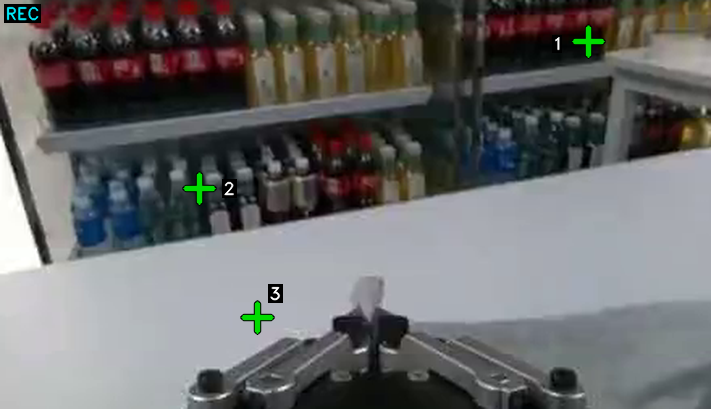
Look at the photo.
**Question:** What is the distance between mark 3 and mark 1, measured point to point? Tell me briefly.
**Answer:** 1.386m or so.

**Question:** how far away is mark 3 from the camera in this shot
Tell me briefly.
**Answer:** About 0.380m from the camera.

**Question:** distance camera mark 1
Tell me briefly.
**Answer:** 1.453m.

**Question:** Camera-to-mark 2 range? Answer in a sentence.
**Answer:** It's about 1.254m away.

